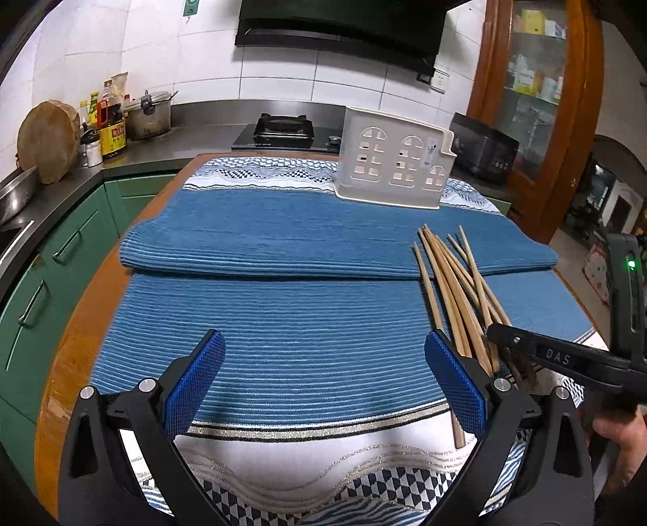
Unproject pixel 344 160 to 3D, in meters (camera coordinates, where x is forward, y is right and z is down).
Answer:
(0.350, 0.027, -0.151)

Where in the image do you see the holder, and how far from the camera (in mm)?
(391,162), 345 mm

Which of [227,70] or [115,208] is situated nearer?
[115,208]

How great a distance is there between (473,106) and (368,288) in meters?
1.377

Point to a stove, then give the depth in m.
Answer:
(282, 127), 0.764 m

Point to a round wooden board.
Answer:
(48, 138)

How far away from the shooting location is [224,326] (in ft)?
0.620

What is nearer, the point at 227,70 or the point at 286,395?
the point at 286,395

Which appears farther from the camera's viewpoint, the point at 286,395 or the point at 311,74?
the point at 311,74

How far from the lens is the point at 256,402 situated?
14.6cm

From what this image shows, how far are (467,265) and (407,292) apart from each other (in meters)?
0.114

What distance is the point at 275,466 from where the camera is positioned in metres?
0.112

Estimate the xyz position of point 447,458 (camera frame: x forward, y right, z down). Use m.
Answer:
(0.121, 0.087, 0.141)

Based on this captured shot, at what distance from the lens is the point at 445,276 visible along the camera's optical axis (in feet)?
0.861

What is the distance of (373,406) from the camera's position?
0.509 ft

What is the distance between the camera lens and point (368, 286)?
25.1cm

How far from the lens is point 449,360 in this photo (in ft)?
0.283

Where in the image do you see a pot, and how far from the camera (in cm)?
(147, 116), 65.1 cm

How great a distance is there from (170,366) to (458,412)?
0.111 m

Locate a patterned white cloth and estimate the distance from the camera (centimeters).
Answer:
(307, 464), 11.7 centimeters

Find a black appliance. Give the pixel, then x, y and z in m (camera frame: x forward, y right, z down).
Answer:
(486,151), at (0.758, 0.626, -0.429)

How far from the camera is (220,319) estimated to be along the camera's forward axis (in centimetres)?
19.3

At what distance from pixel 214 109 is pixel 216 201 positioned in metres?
0.870
